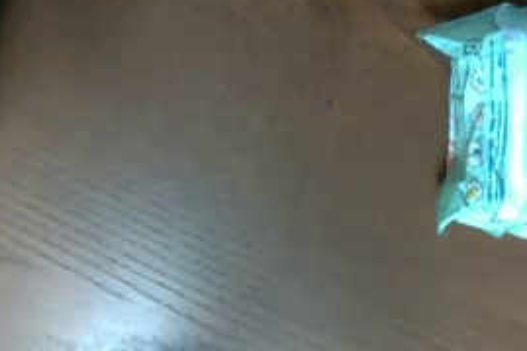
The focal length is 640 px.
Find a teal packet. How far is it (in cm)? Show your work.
Pixel: (508, 46)
Endpoints: (480, 226), (499, 6)
Apparent size = sqrt((499 - 480)**2 + (226 - 6)**2) = 221 px
Actual size ~ 10.6 cm
Depth = focal length * actual size / apparent size = 640 * 10.6 / 221 = 30.7 cm
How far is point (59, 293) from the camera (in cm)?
34.5
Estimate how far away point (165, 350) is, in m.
0.356
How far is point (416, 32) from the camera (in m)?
0.328
